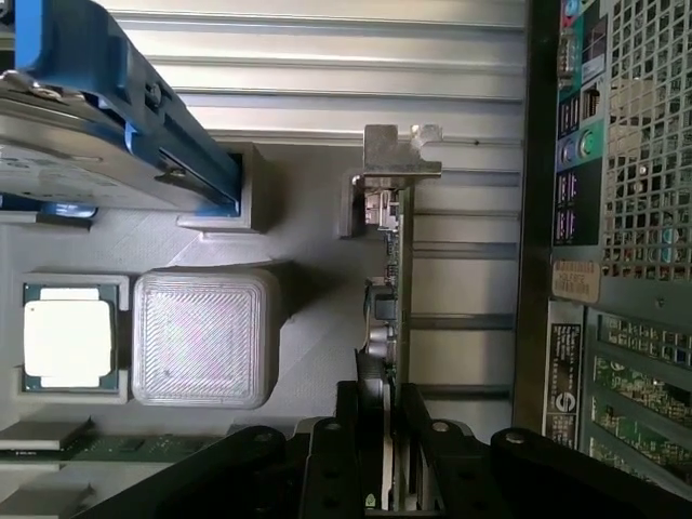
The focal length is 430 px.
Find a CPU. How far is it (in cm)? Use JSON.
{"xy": [66, 334], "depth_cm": 20.6}
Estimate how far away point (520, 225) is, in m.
0.218
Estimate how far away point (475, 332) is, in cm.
23.3
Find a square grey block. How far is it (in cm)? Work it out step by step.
Pixel: (205, 336)
Endpoints: (205, 407), (208, 267)
Size in the image = √((208 - 205)² + (407 - 267)²) = 140 px
Real size ≈ 2.8 cm
Distance from the camera = focal length · real size / size in the image = 430 · 2.8 / 140 = 8.6 cm
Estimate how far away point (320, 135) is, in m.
0.229
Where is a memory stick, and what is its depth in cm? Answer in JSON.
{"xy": [108, 446], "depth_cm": 21.0}
